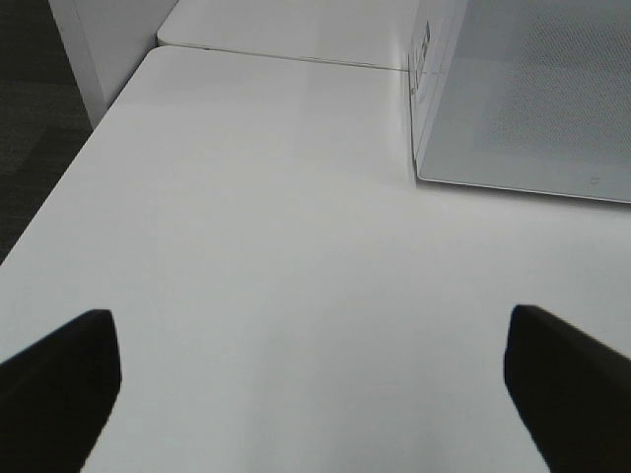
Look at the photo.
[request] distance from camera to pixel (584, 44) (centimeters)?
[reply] Looks like 34 centimeters.
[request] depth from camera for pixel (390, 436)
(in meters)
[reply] Its depth is about 0.29 meters.
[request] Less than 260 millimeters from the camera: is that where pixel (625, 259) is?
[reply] no
